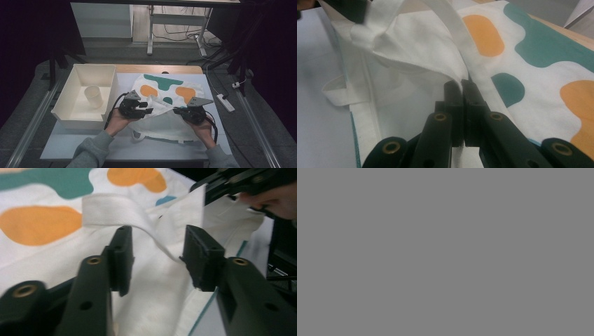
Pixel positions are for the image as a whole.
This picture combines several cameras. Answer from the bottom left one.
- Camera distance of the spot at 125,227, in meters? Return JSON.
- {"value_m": 0.113}
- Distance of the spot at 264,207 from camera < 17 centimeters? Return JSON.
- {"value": false}
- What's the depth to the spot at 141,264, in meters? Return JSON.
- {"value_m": 0.225}
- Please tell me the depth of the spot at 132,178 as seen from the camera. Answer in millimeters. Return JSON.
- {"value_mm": 308}
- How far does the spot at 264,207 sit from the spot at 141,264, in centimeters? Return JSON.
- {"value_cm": 20.3}
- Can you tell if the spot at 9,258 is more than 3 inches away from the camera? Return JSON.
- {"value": true}
